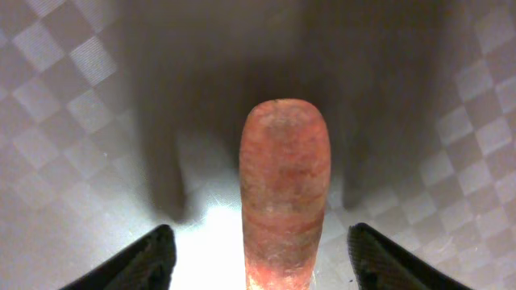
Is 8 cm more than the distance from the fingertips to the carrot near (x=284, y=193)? yes
